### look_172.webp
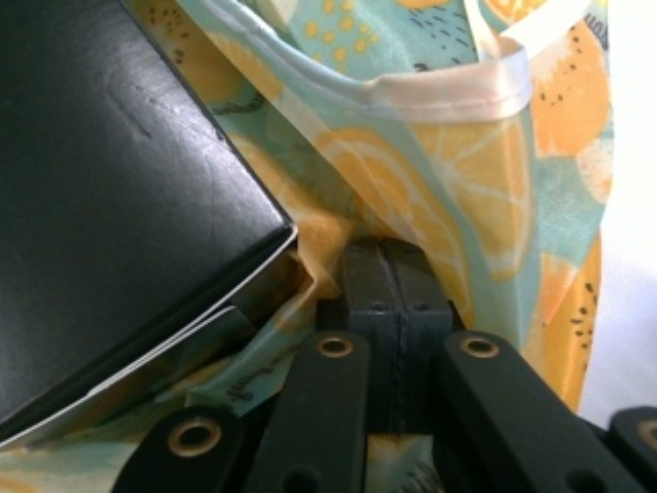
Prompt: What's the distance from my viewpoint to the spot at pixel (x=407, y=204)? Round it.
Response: Around 8 cm

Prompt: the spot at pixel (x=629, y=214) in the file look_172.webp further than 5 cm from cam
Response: Yes

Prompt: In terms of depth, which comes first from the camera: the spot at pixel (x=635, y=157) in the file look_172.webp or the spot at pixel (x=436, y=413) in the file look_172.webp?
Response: The spot at pixel (x=436, y=413) in the file look_172.webp

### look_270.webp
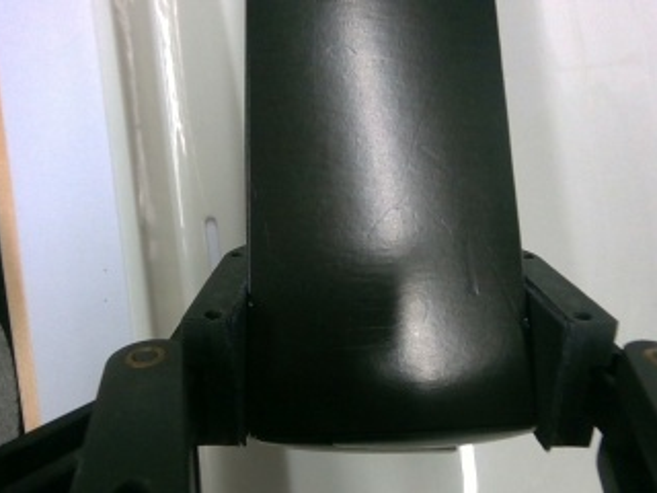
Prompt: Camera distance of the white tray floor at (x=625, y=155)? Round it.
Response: Around 15 cm

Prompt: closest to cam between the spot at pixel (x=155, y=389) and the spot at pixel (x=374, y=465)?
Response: The spot at pixel (x=155, y=389)

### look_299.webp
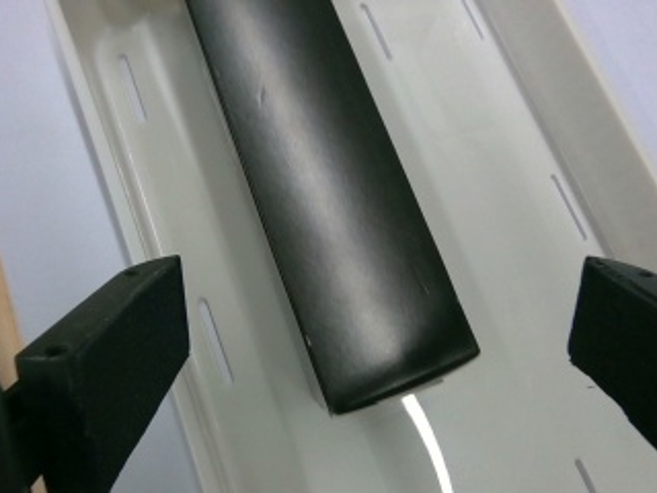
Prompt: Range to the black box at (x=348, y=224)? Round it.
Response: Around 14 cm

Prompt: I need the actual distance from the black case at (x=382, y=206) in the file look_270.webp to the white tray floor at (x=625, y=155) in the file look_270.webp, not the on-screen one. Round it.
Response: Around 12 cm

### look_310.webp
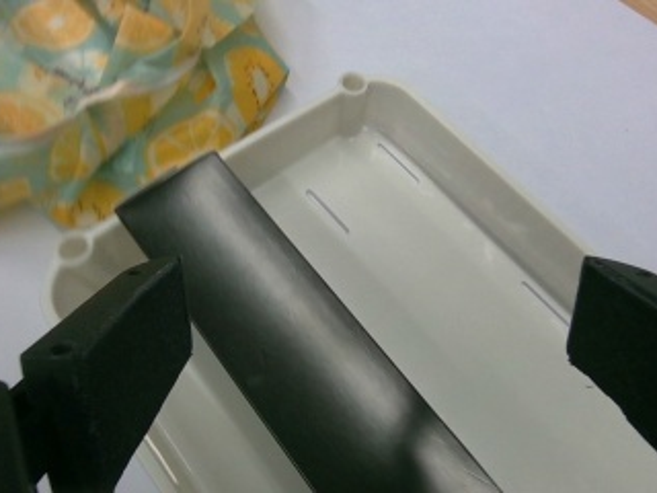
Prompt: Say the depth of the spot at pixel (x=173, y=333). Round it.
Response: Around 9 cm

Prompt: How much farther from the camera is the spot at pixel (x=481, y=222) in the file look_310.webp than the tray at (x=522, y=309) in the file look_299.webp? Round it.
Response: 5 cm

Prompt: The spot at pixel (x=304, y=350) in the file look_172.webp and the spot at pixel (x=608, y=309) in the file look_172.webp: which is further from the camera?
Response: The spot at pixel (x=608, y=309) in the file look_172.webp

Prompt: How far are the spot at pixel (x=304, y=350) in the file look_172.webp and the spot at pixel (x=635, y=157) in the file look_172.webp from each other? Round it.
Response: Around 12 cm

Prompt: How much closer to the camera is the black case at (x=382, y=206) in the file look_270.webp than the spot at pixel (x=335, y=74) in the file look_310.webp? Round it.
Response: 21 cm

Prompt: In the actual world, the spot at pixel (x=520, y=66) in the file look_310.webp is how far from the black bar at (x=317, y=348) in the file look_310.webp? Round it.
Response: Around 26 cm

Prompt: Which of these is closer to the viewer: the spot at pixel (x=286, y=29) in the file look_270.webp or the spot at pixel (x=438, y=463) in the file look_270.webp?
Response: The spot at pixel (x=286, y=29) in the file look_270.webp

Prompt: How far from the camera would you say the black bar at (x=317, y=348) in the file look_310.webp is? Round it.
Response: Around 16 cm

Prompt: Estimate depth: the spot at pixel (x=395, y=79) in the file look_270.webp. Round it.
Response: Around 8 cm

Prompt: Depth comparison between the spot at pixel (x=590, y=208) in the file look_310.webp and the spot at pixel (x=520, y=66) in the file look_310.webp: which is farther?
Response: The spot at pixel (x=520, y=66) in the file look_310.webp

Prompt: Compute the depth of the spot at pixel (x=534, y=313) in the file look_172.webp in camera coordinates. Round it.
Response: Around 8 cm

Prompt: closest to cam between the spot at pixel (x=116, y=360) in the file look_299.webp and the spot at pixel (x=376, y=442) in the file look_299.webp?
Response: The spot at pixel (x=116, y=360) in the file look_299.webp

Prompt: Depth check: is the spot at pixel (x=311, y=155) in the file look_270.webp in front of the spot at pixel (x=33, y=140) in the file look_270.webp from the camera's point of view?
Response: Yes

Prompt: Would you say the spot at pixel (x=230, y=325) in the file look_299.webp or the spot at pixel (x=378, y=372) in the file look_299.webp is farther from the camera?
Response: The spot at pixel (x=230, y=325) in the file look_299.webp

